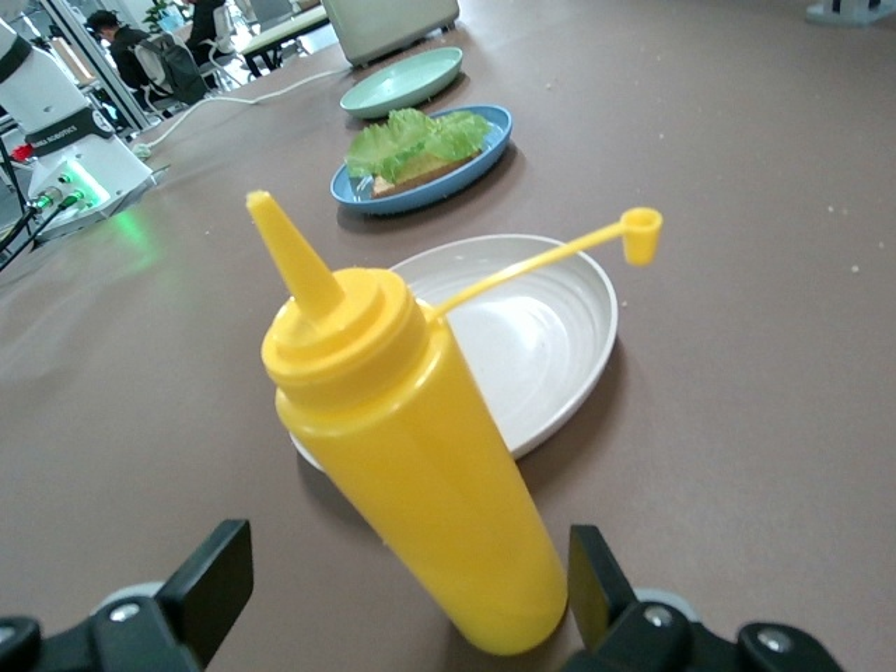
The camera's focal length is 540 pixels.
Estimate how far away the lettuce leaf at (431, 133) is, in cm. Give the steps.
Physical span ≈ 15.1 cm
Endpoints: (346, 163), (481, 116)
Span in the image = √((481 - 346)² + (163 - 116)²) = 143 px
Depth = focal length × physical span / span in the image = 540 × 15.1 / 143 = 57.0 cm
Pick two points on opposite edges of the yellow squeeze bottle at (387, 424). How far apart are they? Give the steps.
Physical span ≈ 4.4 cm
Endpoints: (327, 475), (463, 361)
Span in the image = √((463 - 327)² + (475 - 361)²) = 177 px
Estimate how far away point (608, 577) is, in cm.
11.8
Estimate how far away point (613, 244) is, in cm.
36.3
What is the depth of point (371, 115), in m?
0.79
